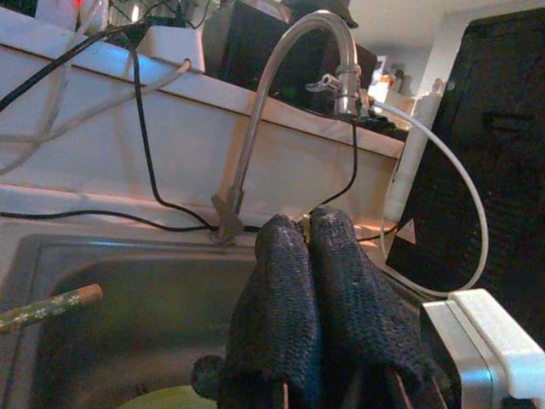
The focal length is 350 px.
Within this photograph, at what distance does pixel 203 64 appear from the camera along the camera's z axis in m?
0.458

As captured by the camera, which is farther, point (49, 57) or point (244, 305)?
point (49, 57)

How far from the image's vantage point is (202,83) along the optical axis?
0.491m

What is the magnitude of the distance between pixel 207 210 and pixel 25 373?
1.160ft

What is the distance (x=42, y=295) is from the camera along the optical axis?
312 mm

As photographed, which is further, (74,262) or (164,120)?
(164,120)

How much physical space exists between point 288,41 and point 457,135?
31.3cm

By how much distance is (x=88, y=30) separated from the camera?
39.9cm

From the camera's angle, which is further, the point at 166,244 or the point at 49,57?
the point at 166,244

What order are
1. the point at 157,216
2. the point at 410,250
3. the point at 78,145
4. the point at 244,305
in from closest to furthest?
the point at 244,305
the point at 78,145
the point at 157,216
the point at 410,250

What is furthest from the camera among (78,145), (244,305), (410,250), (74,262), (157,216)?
(410,250)

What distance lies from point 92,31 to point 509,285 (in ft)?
2.066

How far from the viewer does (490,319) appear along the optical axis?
11.9 cm

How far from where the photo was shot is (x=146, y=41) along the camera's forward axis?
428mm

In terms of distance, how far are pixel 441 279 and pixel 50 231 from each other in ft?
1.854

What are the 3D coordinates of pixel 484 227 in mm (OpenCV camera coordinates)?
(268, 27, 433)

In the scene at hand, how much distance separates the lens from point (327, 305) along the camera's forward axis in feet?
0.211

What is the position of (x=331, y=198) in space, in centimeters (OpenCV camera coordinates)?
(11.2, -1.5, 68.0)

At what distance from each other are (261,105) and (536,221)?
40.8cm

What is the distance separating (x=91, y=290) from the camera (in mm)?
152

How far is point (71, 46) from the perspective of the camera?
1.258 feet

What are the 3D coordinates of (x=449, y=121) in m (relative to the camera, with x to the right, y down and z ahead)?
(0.288, -0.140, 0.561)

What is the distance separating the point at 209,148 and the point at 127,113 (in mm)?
130
